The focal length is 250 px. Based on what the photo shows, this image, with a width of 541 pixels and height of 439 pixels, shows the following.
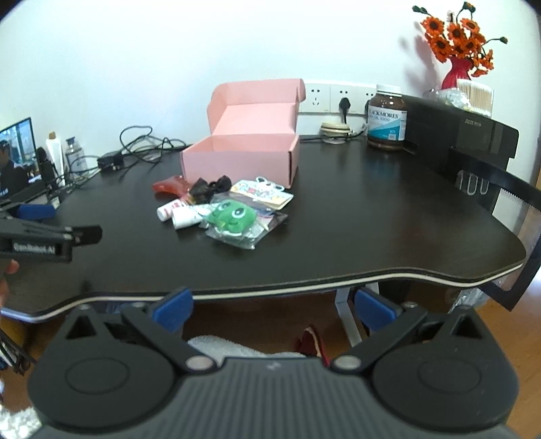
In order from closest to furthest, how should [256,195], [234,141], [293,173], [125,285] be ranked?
1. [125,285]
2. [256,195]
3. [293,173]
4. [234,141]

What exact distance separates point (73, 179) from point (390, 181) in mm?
877

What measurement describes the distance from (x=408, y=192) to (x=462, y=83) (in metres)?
0.386

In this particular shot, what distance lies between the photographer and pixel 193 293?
0.207 metres

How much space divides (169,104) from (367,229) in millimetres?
641

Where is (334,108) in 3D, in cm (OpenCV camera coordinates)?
(18.3, -35.8, 65.6)

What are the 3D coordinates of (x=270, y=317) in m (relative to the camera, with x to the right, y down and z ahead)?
(-0.005, 0.354, 0.971)

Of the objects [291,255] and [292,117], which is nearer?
[291,255]

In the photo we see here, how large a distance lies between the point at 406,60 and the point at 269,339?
1.098 metres

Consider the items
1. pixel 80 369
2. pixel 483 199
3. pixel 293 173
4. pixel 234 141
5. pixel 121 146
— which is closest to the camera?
pixel 80 369

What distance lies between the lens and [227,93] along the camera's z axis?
49.5 centimetres

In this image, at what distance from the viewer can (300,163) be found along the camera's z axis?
46.6 centimetres

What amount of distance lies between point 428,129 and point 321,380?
2.032ft

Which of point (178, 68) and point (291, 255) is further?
point (178, 68)

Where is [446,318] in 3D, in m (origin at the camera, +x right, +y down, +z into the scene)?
(0.063, 0.032, 0.071)

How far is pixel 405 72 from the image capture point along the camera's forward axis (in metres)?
0.596

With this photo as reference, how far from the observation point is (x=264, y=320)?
3.151 feet

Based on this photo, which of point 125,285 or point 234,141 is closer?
point 125,285

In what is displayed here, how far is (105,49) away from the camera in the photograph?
1.571 feet

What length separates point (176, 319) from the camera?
0.341 ft

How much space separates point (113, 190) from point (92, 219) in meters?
0.115

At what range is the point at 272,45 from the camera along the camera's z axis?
0.553 m

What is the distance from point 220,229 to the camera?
10.07 inches
